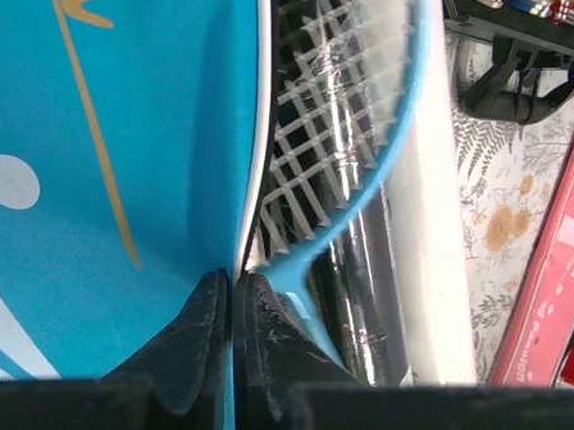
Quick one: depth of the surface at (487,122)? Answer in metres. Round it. 0.49 m.
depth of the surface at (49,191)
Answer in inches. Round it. 7 in.
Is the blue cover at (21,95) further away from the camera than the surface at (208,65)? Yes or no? Yes.
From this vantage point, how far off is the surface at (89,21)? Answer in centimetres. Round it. 16 cm.
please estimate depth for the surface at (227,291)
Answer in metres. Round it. 0.12 m.
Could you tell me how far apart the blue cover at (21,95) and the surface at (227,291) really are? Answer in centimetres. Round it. 11 cm.
